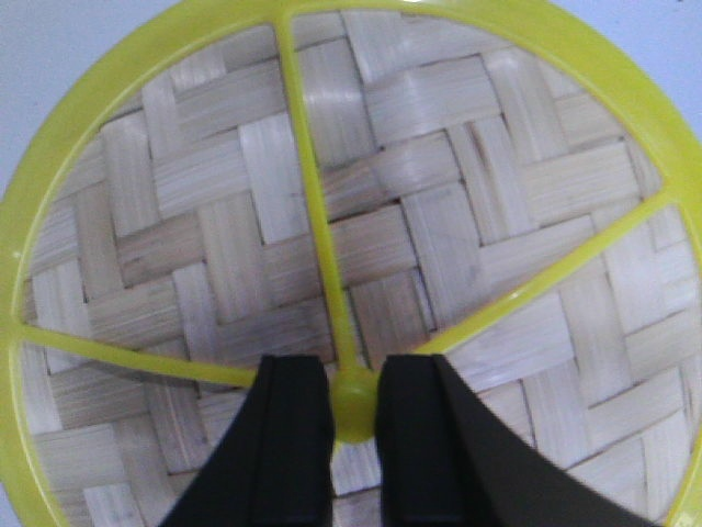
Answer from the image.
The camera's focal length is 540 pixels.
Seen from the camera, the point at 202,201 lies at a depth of 0.144 metres.
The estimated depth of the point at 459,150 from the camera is 0.147 metres.
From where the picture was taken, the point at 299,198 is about 0.143 metres away.
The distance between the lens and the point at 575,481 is 0.077 metres.
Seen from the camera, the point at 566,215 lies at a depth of 0.147 metres.
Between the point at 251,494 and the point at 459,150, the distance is 0.103 metres.
